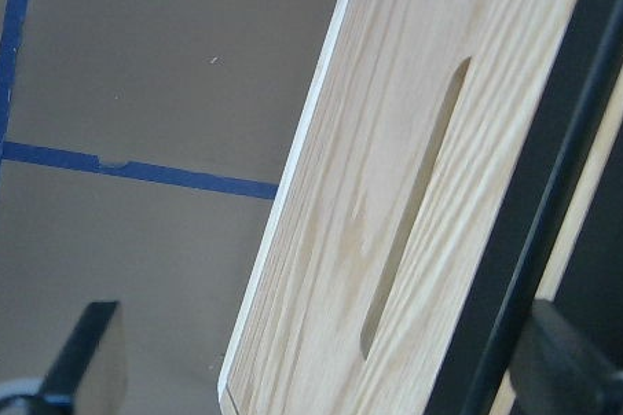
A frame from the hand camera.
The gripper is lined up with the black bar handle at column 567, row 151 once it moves 4.7 centimetres to the right and 4.7 centimetres up.
